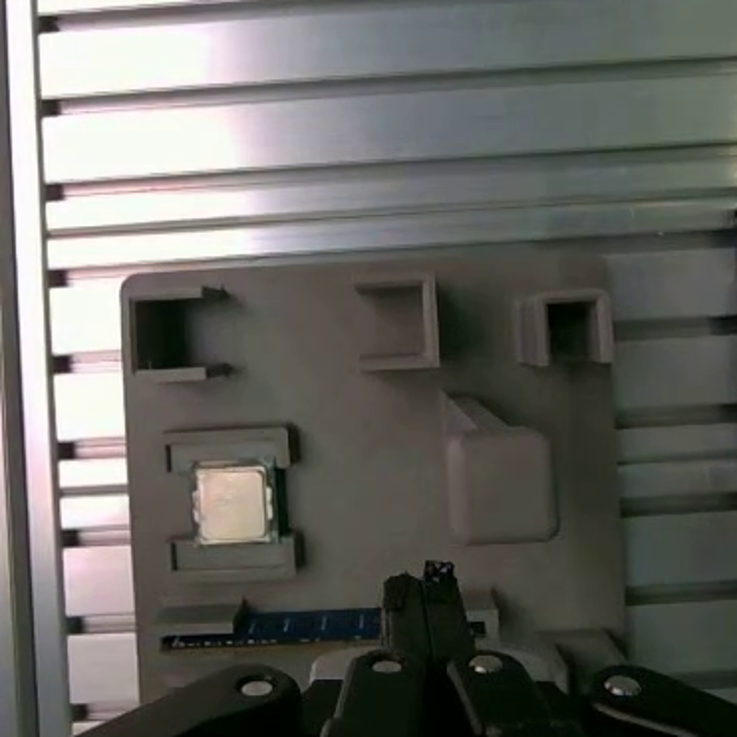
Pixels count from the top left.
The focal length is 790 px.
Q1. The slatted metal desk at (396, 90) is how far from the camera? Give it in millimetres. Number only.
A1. 364

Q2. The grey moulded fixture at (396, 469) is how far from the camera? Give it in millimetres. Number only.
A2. 351

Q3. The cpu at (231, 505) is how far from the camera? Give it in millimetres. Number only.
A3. 339

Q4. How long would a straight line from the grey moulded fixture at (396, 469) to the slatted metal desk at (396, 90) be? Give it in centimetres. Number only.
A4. 17.3

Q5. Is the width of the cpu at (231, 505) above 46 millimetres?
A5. no

